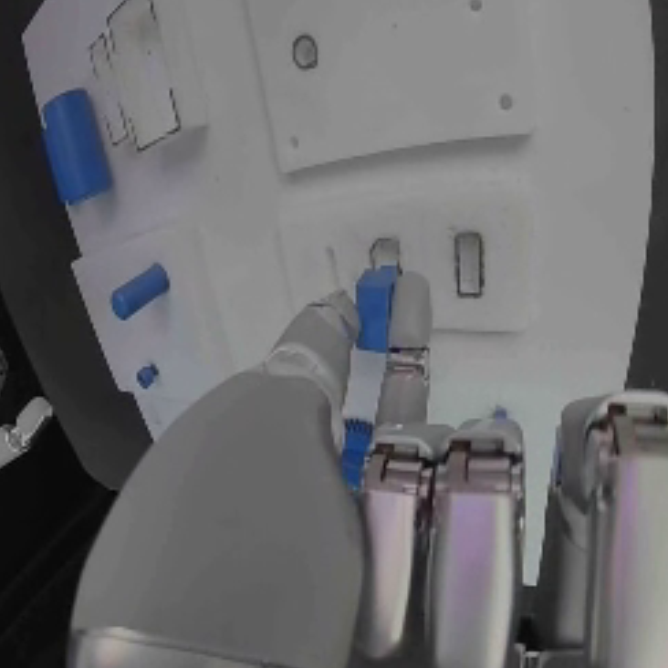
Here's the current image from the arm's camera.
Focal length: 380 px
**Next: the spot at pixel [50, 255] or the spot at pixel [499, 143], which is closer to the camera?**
the spot at pixel [499, 143]

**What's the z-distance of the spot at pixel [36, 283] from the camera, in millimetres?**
352 millimetres

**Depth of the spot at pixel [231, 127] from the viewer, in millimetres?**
183 millimetres

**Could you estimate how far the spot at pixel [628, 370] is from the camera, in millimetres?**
150 millimetres

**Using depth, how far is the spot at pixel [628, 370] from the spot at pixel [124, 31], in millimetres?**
303 millimetres

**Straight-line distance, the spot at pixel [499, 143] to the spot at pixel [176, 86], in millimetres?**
153 millimetres

